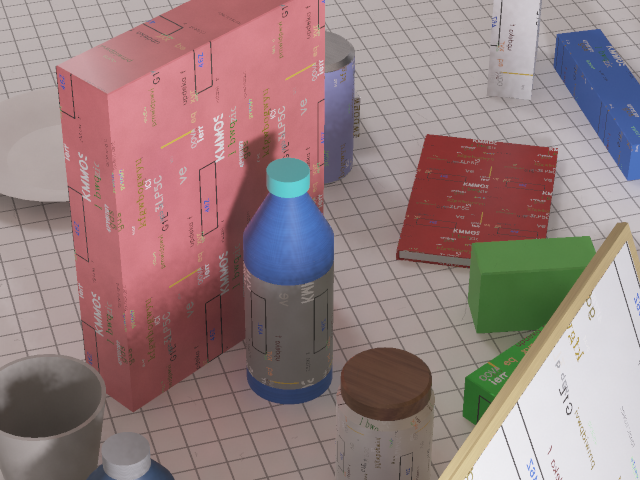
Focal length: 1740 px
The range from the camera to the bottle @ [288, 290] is 4ft.
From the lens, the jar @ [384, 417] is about 4ft away.
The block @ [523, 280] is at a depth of 4ft.
